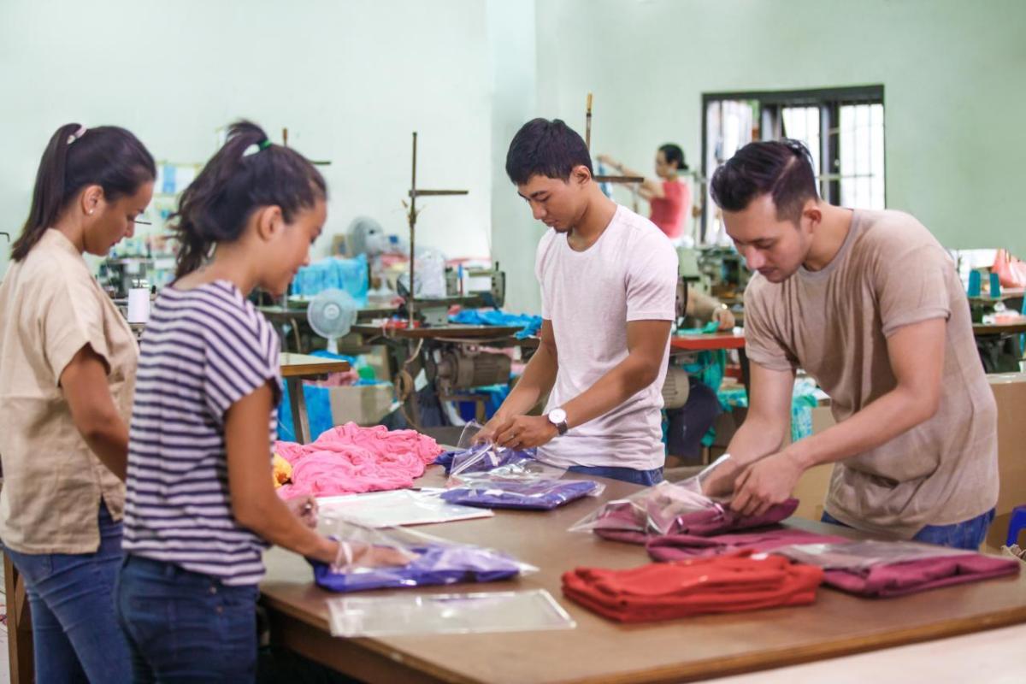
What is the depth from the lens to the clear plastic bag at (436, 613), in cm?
158.3
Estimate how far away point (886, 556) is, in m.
1.80
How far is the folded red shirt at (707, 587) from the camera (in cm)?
160.8
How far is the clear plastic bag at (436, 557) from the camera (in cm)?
173.2
